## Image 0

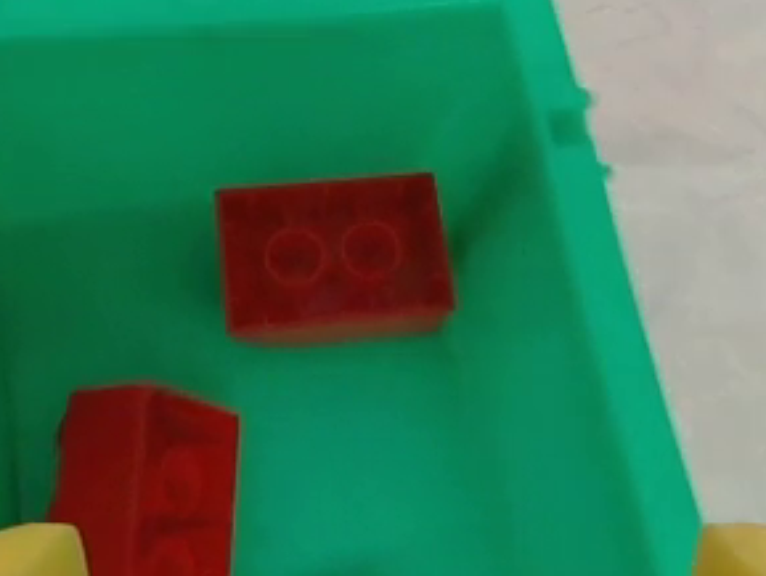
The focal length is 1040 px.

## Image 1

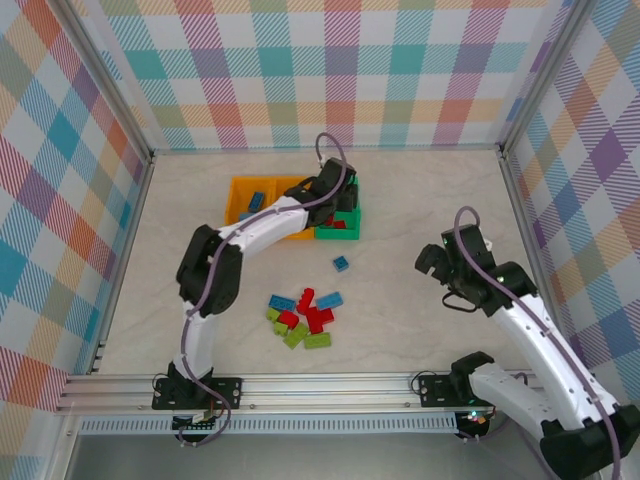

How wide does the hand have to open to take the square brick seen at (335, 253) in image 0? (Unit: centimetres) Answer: 3
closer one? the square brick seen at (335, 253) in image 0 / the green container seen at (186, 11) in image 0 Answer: green container
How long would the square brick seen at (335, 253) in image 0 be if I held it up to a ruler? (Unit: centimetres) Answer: 5
